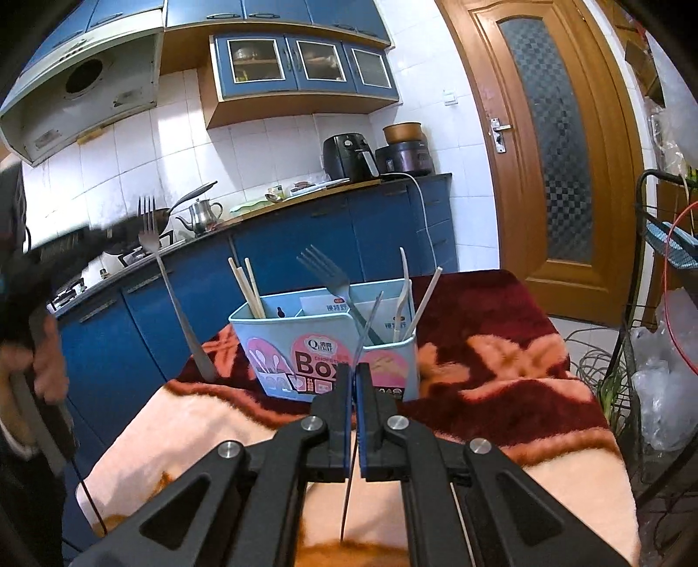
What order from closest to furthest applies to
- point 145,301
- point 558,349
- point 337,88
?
1. point 558,349
2. point 145,301
3. point 337,88

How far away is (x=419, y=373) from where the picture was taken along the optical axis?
0.968ft

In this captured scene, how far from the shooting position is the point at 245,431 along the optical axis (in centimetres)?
24.9

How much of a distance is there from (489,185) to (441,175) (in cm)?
27.3

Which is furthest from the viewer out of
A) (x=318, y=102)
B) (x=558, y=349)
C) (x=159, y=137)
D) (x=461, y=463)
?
(x=318, y=102)

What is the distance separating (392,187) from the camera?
3.672ft

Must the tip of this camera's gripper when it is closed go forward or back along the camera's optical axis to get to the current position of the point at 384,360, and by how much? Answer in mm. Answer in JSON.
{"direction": "forward", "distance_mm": 105}

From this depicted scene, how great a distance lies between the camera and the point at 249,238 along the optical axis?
0.781 meters

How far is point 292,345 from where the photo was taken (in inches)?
9.80

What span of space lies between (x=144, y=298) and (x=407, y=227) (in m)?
1.120

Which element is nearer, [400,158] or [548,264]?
[548,264]

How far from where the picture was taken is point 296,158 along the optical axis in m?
1.311

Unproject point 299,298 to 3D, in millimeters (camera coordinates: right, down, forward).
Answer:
(-58, -5, 300)

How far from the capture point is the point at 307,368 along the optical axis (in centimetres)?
25.8

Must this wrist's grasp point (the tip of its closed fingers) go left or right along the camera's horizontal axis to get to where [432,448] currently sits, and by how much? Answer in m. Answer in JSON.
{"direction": "right", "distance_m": 0.022}

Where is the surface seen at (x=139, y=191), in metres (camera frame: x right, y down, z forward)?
(-0.954, -0.505, 0.857)

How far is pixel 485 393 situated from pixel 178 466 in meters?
0.332

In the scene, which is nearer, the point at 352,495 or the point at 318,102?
the point at 352,495

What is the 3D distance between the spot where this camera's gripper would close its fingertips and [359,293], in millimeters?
157

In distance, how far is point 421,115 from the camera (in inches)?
50.30

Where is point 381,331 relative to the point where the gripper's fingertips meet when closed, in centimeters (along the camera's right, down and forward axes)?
(3.3, -0.6, 15.8)

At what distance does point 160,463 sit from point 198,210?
3.550 ft

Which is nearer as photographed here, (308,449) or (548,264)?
(308,449)

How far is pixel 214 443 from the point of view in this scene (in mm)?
237

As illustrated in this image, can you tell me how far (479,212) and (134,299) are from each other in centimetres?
162.8

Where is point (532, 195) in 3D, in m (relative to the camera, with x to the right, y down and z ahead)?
(0.877, -0.516, 0.987)

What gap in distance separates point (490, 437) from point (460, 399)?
52 mm
